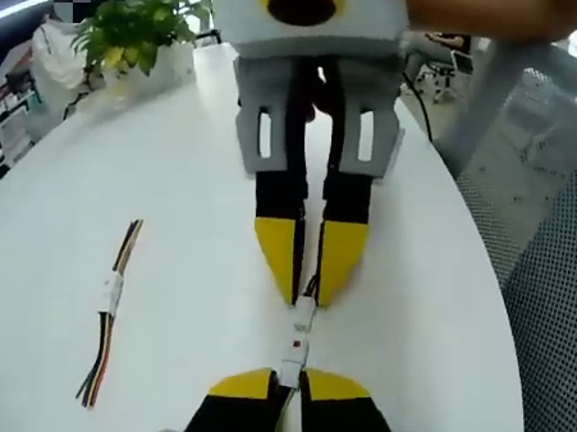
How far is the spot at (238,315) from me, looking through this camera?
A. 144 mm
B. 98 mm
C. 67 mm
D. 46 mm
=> A.
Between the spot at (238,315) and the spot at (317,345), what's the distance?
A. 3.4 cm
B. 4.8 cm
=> B.
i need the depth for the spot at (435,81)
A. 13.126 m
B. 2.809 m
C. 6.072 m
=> B.
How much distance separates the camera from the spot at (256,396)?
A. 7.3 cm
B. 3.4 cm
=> A.
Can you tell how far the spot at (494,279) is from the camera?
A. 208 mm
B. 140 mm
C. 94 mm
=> B.
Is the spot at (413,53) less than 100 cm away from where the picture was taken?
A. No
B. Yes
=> A.
